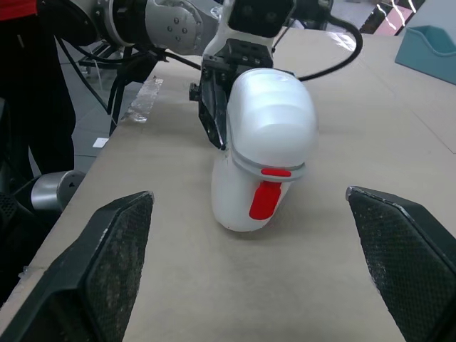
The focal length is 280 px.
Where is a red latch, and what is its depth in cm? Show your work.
Pixel: (267, 199)
Opposite edges: (254, 197), (277, 203)
Span in pixels = sqrt((277 - 254)**2 + (203 - 197)**2) = 24 px
Physical span ~ 1.4 cm
Distance = focal length * physical span / span in pixels = 280 * 1.4 / 24 = 16.3 cm
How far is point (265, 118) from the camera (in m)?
0.143
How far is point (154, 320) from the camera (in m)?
0.155
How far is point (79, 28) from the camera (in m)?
0.276
